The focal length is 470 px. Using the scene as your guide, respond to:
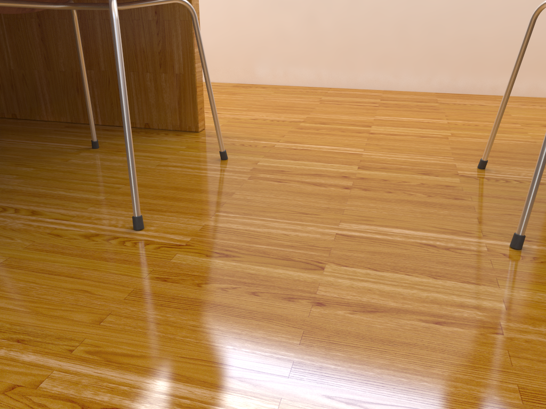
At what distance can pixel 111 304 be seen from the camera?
596mm

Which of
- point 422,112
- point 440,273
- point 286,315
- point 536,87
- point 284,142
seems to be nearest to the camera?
point 286,315

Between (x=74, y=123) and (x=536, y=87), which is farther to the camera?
(x=536, y=87)

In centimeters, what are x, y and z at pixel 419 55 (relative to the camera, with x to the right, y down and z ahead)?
(64, -65, 204)

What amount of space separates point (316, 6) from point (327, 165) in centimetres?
124

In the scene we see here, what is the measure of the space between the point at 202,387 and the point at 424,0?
1.95 metres

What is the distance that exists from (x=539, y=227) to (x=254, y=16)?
171cm

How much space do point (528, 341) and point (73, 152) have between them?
1.09 meters

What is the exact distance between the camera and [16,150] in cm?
123

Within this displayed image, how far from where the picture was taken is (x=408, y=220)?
83 centimetres

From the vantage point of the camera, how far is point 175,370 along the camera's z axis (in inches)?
19.2

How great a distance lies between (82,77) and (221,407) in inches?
37.4

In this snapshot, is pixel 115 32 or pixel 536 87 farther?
pixel 536 87

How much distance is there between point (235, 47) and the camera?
7.36 ft

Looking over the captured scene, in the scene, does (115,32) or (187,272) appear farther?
(115,32)

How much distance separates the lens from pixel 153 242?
0.75m

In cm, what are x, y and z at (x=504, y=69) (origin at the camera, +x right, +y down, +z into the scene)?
(97, -57, 198)

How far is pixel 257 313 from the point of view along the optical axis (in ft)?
1.90

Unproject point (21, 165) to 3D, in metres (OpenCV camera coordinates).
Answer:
(-0.59, -0.09, 1.11)

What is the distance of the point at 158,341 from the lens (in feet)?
1.74

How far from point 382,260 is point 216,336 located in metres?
0.29

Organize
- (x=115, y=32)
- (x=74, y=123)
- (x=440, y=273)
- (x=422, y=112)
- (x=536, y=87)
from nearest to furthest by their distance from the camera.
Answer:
(x=440, y=273), (x=115, y=32), (x=74, y=123), (x=422, y=112), (x=536, y=87)

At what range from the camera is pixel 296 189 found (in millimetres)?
972
